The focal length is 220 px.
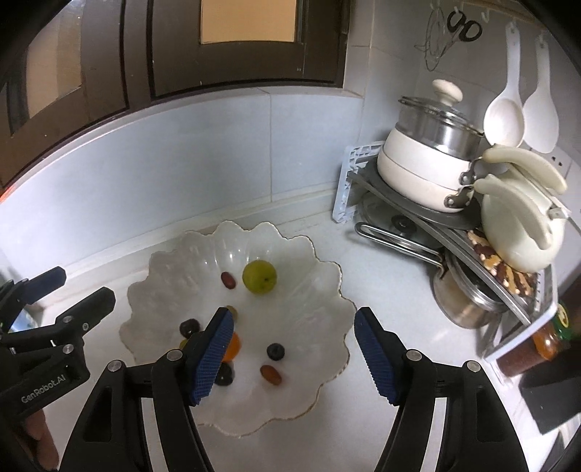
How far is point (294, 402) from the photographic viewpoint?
0.183 m

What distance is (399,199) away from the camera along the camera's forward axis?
0.294 m

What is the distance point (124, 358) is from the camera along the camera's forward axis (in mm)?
227

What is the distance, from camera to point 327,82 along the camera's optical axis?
34.9 centimetres

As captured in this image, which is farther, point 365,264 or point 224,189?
point 365,264

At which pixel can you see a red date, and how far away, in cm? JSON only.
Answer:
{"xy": [228, 280], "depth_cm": 32.1}

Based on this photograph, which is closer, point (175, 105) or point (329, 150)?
point (175, 105)

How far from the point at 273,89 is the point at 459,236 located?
365mm

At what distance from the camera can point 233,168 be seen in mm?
331

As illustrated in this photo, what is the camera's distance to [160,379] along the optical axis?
5.8 centimetres

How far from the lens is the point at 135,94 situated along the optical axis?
0.214 meters

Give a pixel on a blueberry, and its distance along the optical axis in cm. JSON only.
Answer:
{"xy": [275, 351], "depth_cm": 24.7}

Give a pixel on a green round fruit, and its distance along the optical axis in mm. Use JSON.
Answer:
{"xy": [260, 277], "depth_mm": 295}

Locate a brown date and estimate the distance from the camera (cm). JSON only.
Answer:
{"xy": [271, 374], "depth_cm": 22.6}

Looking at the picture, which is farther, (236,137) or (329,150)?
(329,150)

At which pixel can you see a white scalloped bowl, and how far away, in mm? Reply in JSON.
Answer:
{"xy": [327, 280], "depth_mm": 286}

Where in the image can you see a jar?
(548, 341)

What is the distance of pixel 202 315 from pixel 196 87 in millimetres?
350

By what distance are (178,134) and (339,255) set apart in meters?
0.327

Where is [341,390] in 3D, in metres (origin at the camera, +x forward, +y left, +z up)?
(0.232, -0.058, -0.174)

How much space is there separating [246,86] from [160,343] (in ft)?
1.345

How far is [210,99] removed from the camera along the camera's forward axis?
0.246 metres

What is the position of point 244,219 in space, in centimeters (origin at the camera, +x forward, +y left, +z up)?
(39.3, 8.8, 5.4)
